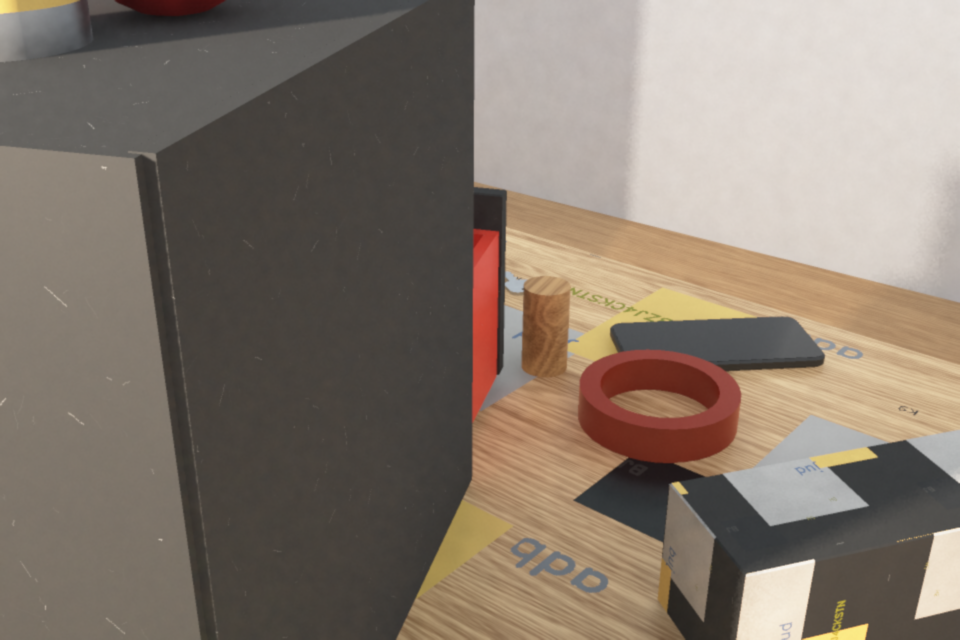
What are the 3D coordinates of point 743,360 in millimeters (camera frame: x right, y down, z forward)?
(185, 29, 759)

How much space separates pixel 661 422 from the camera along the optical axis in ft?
2.142

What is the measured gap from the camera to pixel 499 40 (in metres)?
3.754

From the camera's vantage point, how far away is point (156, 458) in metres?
0.294

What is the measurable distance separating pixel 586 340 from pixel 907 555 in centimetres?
35.4

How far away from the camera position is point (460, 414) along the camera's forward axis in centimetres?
59.1

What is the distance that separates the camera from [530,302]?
0.731m

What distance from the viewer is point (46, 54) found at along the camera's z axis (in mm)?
351

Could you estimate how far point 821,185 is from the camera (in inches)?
127.57

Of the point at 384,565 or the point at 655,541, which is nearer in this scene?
the point at 384,565

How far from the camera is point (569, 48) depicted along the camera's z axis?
3.597 meters

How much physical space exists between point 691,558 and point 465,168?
0.218m

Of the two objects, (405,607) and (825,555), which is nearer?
(825,555)

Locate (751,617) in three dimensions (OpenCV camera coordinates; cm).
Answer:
(11.7, 12.8, 46.5)

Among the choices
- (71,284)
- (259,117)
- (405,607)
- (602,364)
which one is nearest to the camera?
(71,284)

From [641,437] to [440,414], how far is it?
15.8cm

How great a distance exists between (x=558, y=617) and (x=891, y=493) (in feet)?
0.557
